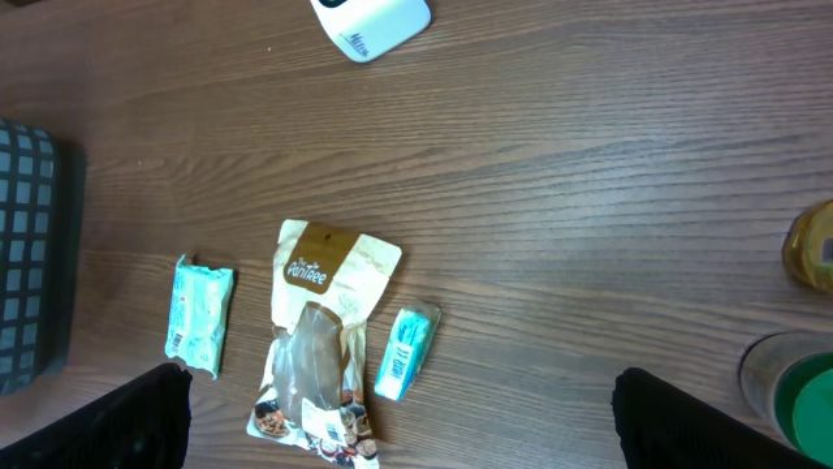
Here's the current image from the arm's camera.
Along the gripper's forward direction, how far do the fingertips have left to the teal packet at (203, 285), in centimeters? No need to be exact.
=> Approx. 32 centimeters
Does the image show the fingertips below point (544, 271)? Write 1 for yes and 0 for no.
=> 1
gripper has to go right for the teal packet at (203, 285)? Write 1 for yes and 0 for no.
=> 0
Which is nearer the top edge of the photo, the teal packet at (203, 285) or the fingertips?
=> The teal packet at (203, 285)
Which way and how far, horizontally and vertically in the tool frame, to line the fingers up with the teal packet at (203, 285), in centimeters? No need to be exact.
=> 23 centimeters to the left, 17 centimeters down
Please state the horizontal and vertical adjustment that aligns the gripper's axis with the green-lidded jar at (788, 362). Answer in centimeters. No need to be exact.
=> 22 centimeters to the right, 10 centimeters down
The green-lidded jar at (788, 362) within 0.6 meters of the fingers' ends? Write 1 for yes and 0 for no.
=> 1
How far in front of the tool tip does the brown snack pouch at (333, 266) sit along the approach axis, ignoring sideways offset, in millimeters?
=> Approx. 256 millimeters
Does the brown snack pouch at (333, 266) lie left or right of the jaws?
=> Left
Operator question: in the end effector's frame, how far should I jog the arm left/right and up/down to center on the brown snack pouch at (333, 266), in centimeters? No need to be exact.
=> 7 centimeters to the left, 11 centimeters down
